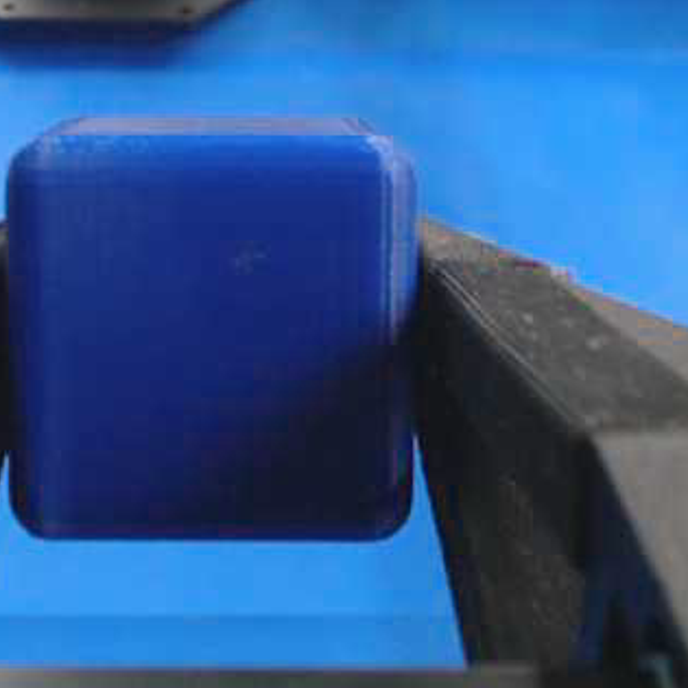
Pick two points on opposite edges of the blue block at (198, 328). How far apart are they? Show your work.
Physical size: about 4.1 cm
Edges: (12, 328), (402, 328)
Size in the image = 402 - 12 = 390 px
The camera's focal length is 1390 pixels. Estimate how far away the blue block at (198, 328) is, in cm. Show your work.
Depth = focal length * physical size / size in the image = 1390 * 4.1 / 390 = 14.6 cm
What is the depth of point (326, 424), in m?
0.148
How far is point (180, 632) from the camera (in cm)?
42.4
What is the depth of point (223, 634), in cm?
42.4
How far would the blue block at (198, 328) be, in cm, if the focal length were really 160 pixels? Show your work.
Depth = focal length * physical size / size in the image = 160 * 4.1 / 390 = 1.7 cm
